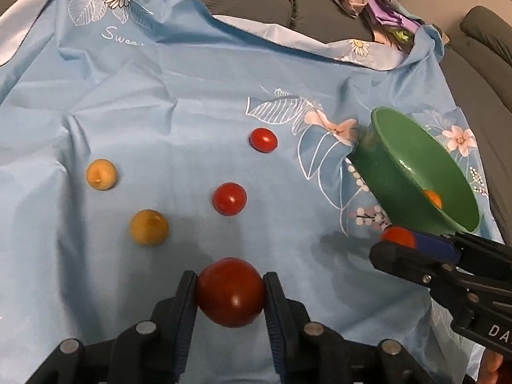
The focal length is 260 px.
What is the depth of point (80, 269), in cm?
15.2
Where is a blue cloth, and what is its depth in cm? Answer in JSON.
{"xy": [15, 259], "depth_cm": 14.0}
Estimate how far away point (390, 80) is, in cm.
54.7
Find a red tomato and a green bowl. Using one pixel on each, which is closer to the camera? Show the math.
Red tomato: at (231, 289), depth: about 10.2 cm
Green bowl: at (400, 175), depth: about 20.9 cm
Depths: 10.2 < 20.9
Closer: red tomato
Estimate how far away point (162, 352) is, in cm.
6.9
